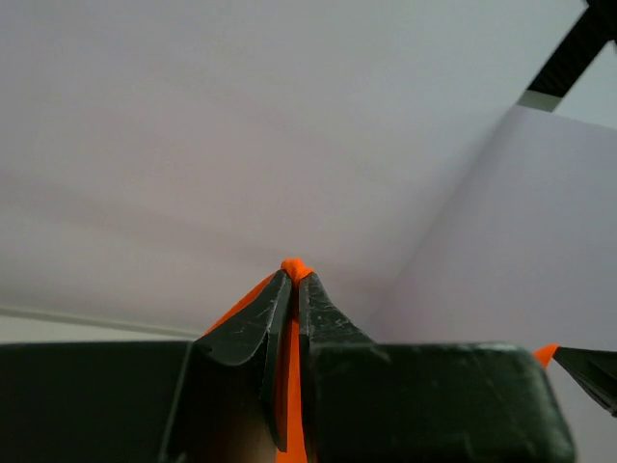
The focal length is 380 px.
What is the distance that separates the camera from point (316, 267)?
1.07m

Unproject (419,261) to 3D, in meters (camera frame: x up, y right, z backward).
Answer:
(-0.077, 0.338, -1.172)

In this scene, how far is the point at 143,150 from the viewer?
0.73 m

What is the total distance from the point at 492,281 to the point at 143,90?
913 millimetres

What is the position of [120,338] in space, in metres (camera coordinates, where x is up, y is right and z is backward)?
(-0.229, -0.431, -0.848)

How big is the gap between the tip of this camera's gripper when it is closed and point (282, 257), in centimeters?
85.5

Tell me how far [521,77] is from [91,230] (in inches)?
44.51

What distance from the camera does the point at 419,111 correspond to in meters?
0.94

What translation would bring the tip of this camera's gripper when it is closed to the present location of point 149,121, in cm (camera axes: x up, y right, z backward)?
(23.6, -30.0, -56.1)

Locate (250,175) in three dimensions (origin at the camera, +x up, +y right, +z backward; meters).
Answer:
(0.139, -0.137, -0.846)

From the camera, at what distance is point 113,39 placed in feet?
2.05

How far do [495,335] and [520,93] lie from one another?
665 mm

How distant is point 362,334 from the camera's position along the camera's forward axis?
0.09 metres

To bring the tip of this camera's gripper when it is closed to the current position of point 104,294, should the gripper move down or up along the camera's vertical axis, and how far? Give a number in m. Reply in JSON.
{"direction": "down", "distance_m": 0.115}

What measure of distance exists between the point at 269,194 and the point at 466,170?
60.5 centimetres

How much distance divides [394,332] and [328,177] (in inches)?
21.88

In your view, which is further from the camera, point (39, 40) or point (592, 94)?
point (592, 94)

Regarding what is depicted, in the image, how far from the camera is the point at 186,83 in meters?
0.70

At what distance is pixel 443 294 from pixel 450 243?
0.15 metres

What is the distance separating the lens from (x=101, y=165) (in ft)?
2.35

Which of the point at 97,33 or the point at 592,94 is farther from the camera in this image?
the point at 592,94

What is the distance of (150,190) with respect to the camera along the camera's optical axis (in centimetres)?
77.7

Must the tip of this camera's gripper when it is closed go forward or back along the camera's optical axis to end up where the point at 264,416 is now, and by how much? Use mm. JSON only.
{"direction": "back", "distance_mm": 80}

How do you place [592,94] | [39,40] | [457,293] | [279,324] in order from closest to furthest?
[279,324] < [39,40] < [457,293] < [592,94]

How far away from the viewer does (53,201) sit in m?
0.71

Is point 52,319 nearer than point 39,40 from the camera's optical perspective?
No

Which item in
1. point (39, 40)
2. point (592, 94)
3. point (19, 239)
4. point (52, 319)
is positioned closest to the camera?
point (39, 40)
